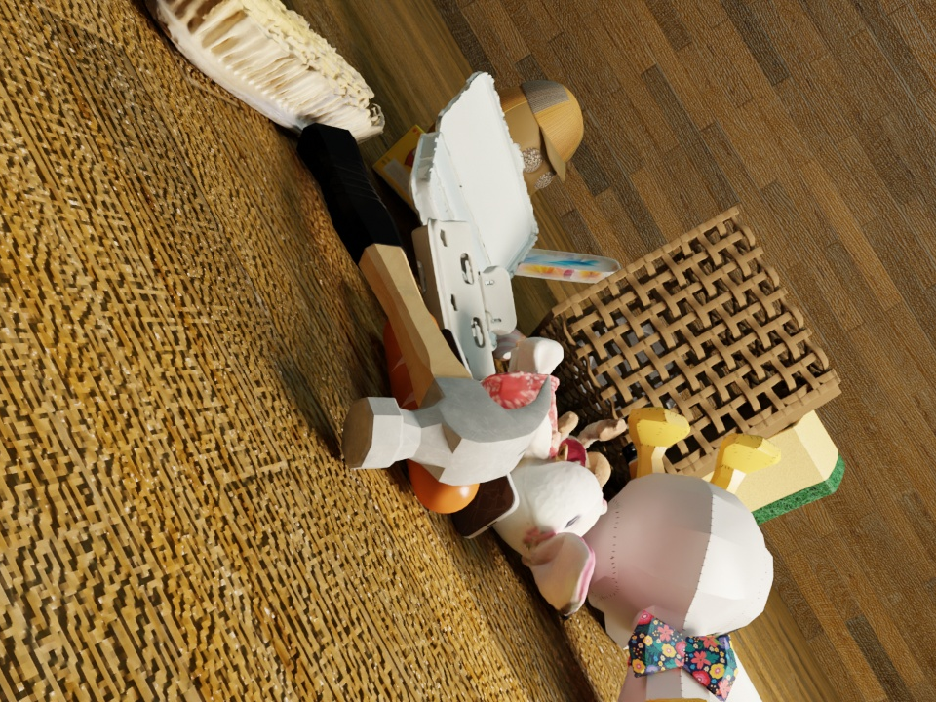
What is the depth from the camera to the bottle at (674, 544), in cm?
79.1
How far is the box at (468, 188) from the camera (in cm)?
82.8
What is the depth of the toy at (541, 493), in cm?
61.4
